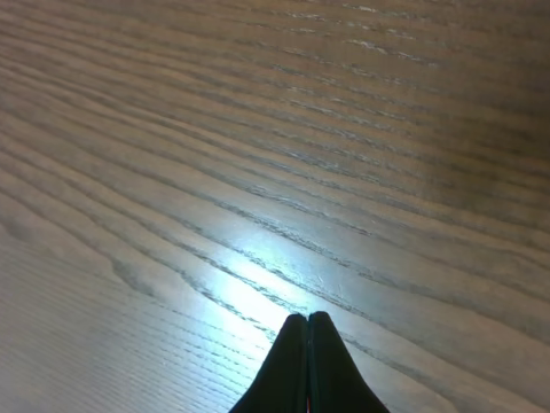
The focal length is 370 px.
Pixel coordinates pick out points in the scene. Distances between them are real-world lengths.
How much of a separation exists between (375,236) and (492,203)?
0.149 ft

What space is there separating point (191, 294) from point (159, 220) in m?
0.04

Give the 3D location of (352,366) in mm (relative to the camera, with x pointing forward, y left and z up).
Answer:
(65, -14, -28)

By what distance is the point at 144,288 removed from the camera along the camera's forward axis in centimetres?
20.0

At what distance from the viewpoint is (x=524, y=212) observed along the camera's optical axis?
0.13 metres

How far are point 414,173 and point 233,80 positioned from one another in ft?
0.28

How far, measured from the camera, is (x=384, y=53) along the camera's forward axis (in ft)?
0.45

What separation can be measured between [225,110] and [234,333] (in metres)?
0.11

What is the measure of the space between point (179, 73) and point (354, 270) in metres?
0.12

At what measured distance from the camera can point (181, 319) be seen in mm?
195

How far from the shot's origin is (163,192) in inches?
7.27

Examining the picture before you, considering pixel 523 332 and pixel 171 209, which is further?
pixel 171 209

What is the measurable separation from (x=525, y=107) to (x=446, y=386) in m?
0.11

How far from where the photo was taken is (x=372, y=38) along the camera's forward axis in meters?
0.14

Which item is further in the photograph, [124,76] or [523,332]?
[124,76]

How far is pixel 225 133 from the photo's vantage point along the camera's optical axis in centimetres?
16.7

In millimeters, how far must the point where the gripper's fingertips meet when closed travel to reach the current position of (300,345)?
22

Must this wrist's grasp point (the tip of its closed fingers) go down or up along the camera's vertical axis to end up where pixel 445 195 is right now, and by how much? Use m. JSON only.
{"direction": "up", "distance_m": 0.039}

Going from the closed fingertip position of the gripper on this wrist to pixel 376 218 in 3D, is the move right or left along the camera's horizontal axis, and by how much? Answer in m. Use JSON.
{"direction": "right", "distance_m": 0.034}

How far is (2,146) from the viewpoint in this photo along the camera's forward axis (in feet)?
0.72

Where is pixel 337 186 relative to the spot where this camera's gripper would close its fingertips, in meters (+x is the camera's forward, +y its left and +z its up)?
(0.058, -0.019, 0.043)

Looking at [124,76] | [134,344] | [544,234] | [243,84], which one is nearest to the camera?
[544,234]

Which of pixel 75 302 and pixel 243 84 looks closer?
pixel 243 84

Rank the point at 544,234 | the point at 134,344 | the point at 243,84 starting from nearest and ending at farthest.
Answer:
the point at 544,234, the point at 243,84, the point at 134,344

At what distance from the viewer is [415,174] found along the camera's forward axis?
14.0 cm

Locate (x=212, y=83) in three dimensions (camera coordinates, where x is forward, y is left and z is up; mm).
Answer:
(165, 27, 54)

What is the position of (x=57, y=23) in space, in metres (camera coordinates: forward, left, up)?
(0.190, 0.107, 0.091)
